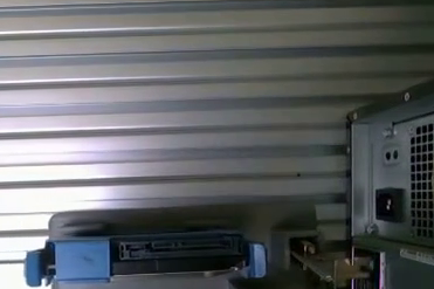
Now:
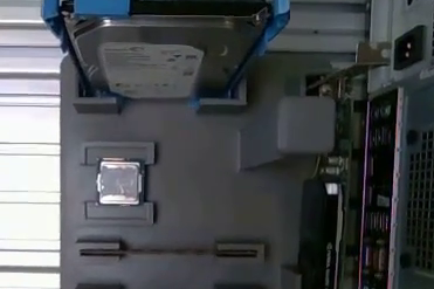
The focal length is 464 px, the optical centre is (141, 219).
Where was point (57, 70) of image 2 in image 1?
[45, 227]
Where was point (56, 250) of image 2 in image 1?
out of view
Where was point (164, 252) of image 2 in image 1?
out of view
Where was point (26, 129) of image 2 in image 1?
[17, 285]
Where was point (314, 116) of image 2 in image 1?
out of view
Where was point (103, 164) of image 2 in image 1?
out of view
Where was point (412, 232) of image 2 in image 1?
out of view
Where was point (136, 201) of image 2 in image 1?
out of view
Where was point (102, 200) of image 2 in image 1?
out of view
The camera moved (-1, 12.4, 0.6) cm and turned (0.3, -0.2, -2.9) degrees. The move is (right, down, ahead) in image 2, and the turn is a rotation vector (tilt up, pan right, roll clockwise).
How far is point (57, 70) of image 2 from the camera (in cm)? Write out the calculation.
Match in image 1: (45, 227)
Lens distortion: small
With the camera's turn undone = (45, 227) rotated by (-0.3, 0.2, 2.9) degrees = (46, 225)
Shift in y = 225 − 70 = 155 px
Pixels from centre = 225 − 219 = 6 px
Depth = (focal length × move down − pixels from centre × move ahead) / shift = (464 × 12.4 − 6 × 0.6) / 155 = (5753.6 − 3.6) / 155 = 5750 / 155 = 37.1 cm
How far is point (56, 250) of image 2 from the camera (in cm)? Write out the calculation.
Match in image 1: out of view, so can't triangulate
Depth ≈ 37.9 cm
